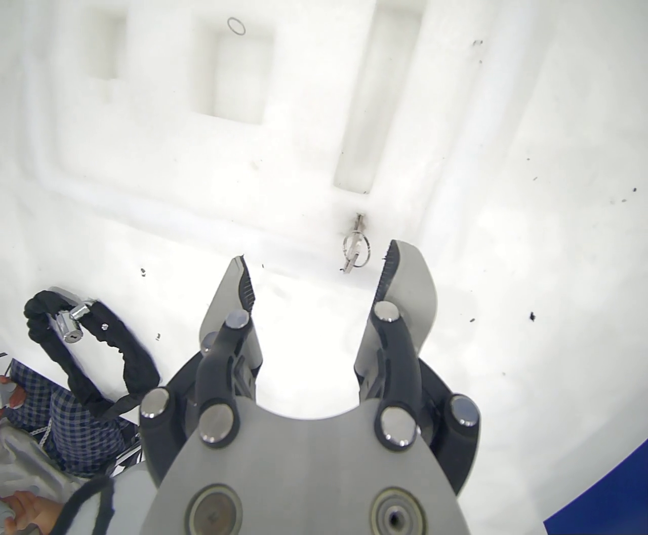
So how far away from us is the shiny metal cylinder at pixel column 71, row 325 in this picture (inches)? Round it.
~10 in
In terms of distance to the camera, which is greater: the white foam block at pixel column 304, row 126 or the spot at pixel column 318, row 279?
the spot at pixel column 318, row 279
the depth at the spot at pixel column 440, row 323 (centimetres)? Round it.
~19 cm
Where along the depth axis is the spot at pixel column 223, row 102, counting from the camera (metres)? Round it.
~0.14 m
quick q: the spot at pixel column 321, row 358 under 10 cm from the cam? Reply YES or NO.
NO
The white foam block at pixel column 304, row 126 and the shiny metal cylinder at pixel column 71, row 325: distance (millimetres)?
~323 mm
